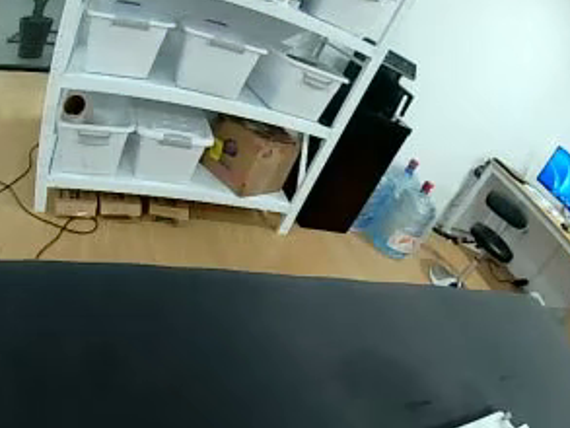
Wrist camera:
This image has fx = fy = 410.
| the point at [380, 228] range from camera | 7.2 ft |
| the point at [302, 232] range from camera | 6.6 ft |
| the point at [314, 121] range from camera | 5.5 ft |
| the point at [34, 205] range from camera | 4.4 ft |
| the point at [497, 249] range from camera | 6.8 ft |
